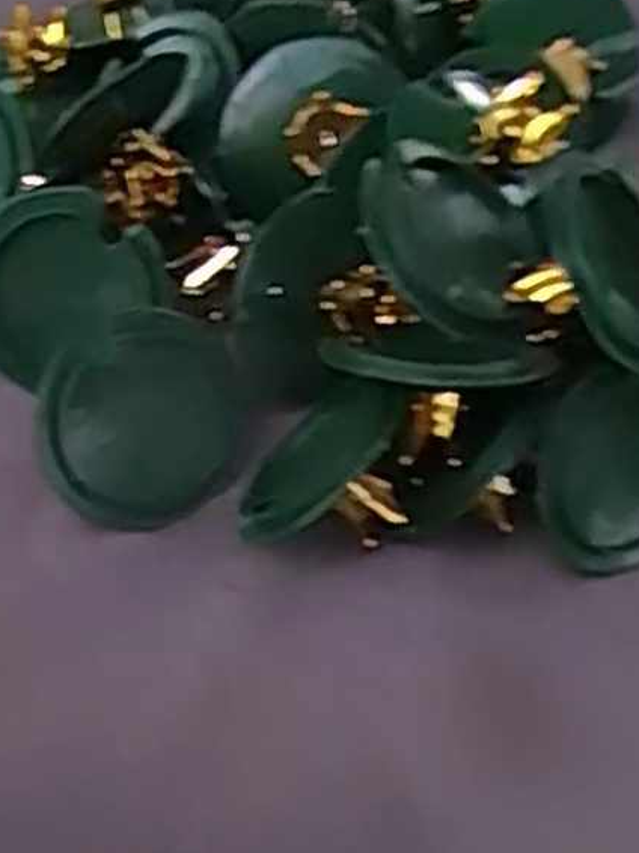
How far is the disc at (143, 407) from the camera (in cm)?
43.0
